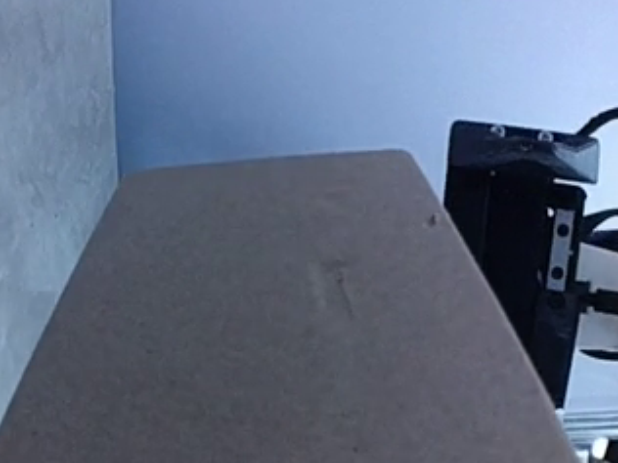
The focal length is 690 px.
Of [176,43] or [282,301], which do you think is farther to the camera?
[176,43]

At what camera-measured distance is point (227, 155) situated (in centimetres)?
72.5

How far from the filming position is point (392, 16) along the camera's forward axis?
69.2 cm

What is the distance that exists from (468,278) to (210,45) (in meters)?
0.637

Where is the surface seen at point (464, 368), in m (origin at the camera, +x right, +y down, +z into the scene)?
(0.018, 0.015, 0.077)

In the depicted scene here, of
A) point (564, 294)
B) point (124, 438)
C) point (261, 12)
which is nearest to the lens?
point (124, 438)

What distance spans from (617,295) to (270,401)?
260mm

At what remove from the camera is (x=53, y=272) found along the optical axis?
458 mm

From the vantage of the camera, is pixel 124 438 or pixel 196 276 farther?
pixel 196 276

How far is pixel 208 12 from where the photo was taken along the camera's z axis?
2.226 feet

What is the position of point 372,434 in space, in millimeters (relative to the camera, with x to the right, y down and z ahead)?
(6, 20, 67)

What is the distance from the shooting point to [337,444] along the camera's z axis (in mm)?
66

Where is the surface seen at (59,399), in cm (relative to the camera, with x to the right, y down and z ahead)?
(-2.8, 1.8, 7.2)

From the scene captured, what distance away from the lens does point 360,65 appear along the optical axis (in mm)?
705

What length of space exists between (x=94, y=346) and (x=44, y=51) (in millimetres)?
407

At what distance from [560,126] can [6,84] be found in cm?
58.2

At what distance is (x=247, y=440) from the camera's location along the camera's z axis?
0.217 feet

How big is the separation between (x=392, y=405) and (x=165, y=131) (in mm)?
674

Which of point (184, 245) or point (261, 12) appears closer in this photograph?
point (184, 245)

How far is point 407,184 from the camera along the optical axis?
128 mm

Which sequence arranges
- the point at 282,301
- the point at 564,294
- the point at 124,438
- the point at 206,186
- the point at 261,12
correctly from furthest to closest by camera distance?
the point at 261,12 > the point at 564,294 > the point at 206,186 > the point at 282,301 > the point at 124,438

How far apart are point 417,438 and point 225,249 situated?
49 mm

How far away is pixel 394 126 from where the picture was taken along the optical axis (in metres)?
0.725
